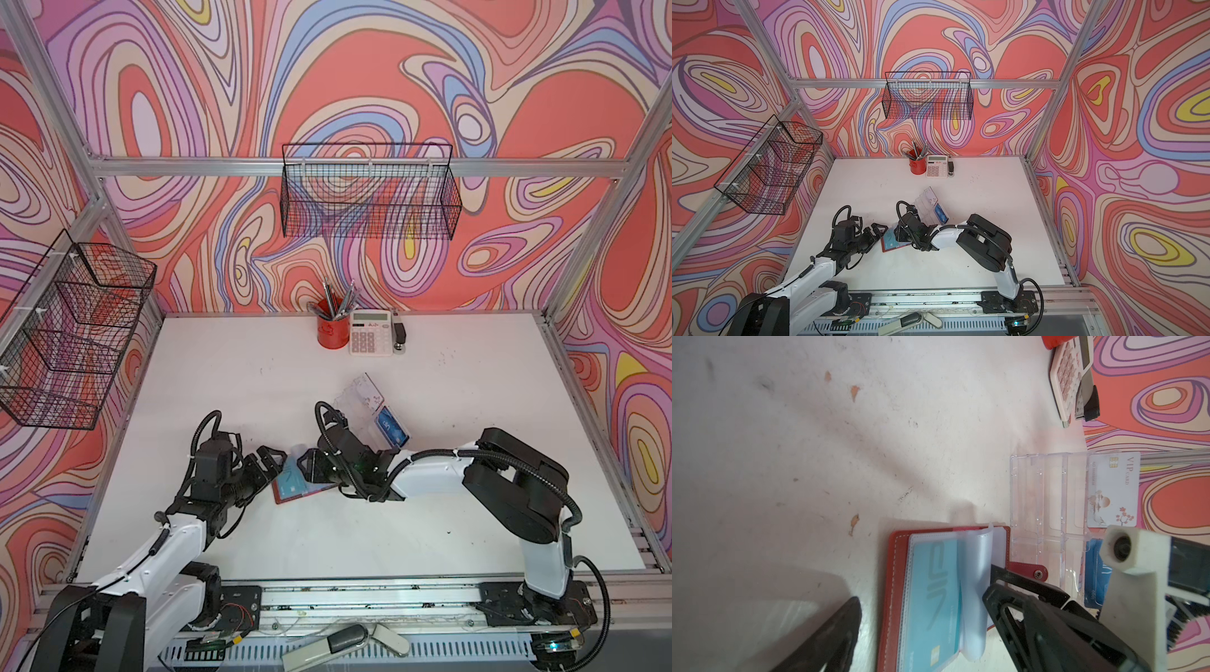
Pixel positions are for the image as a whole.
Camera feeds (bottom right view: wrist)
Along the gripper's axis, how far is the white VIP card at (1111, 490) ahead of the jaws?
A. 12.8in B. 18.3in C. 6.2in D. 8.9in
C.
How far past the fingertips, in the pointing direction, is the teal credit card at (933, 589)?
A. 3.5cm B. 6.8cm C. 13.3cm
A.
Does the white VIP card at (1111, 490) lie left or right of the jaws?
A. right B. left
A.
